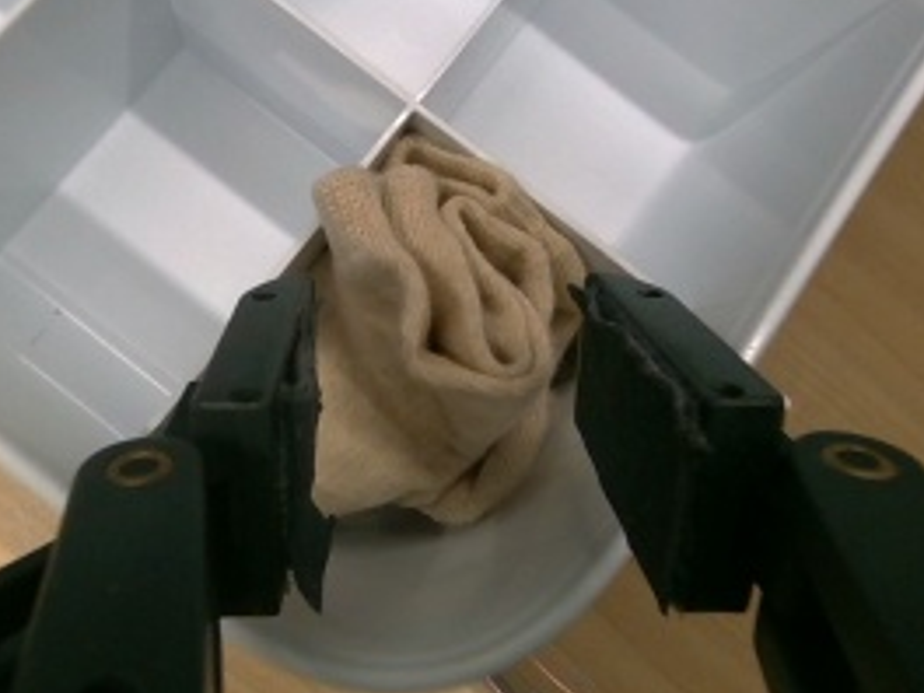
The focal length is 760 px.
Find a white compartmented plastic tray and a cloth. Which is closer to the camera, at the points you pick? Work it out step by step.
White compartmented plastic tray: pixel (15, 71), depth ≈ 13.7 cm
Cloth: pixel (449, 271), depth ≈ 10.1 cm
Depths: 10.1 < 13.7
Closer: cloth
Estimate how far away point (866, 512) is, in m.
0.056
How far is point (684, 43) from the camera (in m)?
0.191
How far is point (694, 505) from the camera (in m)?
0.067
